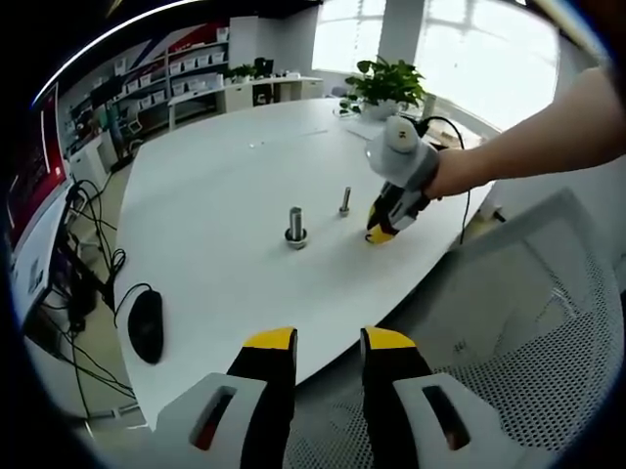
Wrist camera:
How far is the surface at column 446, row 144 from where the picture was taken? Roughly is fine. 0.84 meters
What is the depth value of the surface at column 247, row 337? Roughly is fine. 0.23 meters
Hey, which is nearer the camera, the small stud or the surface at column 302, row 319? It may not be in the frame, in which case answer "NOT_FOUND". the surface at column 302, row 319
